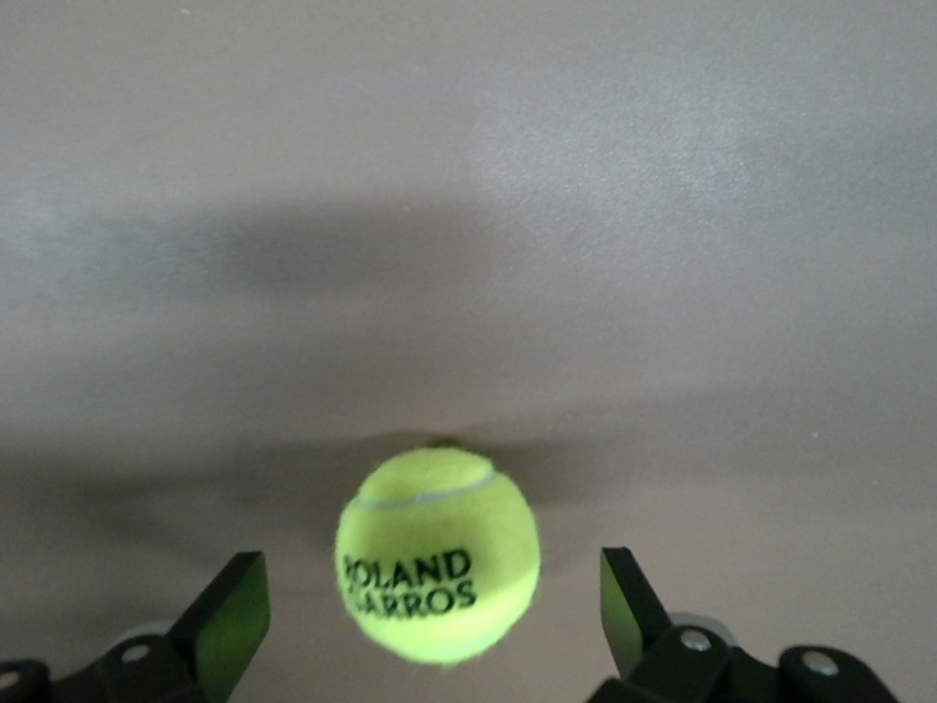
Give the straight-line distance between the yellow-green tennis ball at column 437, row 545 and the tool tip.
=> 0.5 cm
